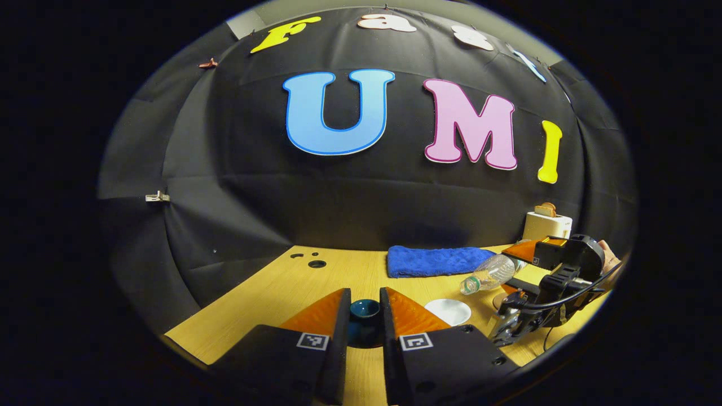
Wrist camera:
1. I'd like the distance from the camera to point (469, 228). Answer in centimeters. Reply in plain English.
Point (469, 228) appears at a camera distance of 51.4cm.
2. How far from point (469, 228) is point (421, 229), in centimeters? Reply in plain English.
The distance of point (421, 229) from point (469, 228) is about 17.6cm.
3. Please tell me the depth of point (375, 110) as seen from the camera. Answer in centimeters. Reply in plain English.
Point (375, 110) is at a depth of 42.5cm.
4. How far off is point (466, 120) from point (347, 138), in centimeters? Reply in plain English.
The estimated distance from point (466, 120) to point (347, 138) is 36.3cm.
